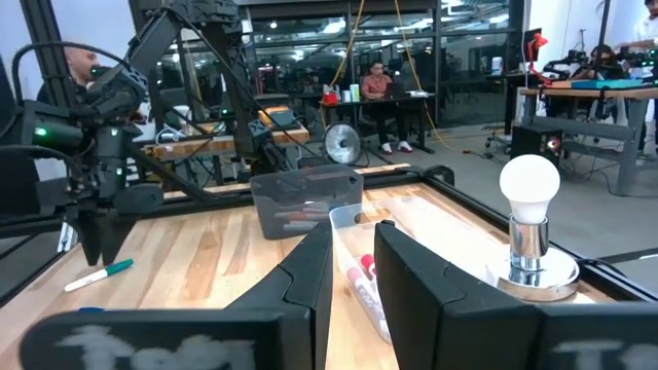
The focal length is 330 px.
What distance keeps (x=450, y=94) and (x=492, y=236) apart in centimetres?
425.8

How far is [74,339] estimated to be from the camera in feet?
0.12

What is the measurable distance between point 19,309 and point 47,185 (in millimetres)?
164

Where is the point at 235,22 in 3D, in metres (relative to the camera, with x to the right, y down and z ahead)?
(-0.169, -0.295, 0.613)

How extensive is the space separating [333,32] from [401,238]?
4.13 metres

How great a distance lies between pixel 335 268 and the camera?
0.47 meters

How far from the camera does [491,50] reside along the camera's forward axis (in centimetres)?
422.1

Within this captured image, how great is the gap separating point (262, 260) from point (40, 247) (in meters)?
0.44

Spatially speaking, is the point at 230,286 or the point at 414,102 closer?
the point at 230,286

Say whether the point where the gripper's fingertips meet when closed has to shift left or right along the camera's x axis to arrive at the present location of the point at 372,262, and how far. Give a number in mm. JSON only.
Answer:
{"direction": "right", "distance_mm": 50}

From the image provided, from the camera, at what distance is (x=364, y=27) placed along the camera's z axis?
3881 mm

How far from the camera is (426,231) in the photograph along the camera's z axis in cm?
55.5

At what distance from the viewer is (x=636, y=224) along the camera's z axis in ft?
7.47

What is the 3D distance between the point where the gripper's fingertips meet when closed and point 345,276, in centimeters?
34.9

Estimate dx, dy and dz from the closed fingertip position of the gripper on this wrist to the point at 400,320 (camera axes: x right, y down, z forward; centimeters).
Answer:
(0.7, 1.5, -2.8)

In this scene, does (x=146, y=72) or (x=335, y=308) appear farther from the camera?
(x=146, y=72)

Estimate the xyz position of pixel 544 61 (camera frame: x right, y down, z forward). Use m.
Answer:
(2.295, -1.283, 3.508)

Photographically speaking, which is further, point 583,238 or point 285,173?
point 583,238

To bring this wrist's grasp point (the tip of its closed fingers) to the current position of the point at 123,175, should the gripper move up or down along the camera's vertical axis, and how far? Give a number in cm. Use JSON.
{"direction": "up", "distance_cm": 2.9}

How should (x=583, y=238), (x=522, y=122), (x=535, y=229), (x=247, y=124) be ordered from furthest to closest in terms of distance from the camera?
(x=522, y=122) → (x=583, y=238) → (x=247, y=124) → (x=535, y=229)

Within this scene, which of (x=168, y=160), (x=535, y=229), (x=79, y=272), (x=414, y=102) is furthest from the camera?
(x=414, y=102)

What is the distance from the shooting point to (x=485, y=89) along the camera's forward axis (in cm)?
438.6

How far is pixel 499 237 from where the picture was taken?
0.52m

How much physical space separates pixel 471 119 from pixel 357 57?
1799 mm

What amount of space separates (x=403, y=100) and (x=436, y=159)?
2.617 feet

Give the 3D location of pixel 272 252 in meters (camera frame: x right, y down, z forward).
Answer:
(-0.087, 0.111, 0.531)

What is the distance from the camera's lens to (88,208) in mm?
472
